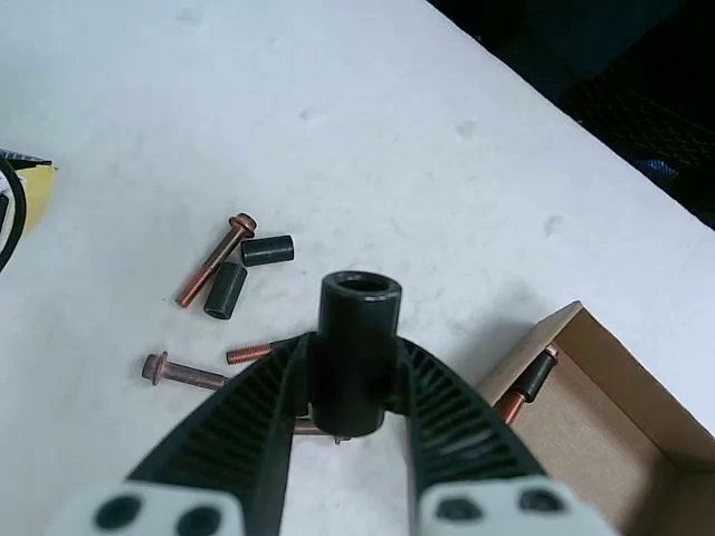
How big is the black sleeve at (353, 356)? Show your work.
Physical span ≈ 4.3 cm
Edge pixels: (345, 438), (362, 271)
Apparent span = √((362 - 345)² + (438 - 271)²) = 168 px
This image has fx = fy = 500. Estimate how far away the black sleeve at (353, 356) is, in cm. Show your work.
Distance from the camera = focal length × physical span / apparent span = 500 × 4.3 / 168 = 12.8 cm
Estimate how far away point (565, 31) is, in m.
0.580
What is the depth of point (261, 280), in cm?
34.5
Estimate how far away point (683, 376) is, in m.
0.391
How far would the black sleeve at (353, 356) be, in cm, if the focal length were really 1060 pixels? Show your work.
Distance from the camera = focal length × physical span / apparent span = 1060 × 4.3 / 168 = 27.1 cm
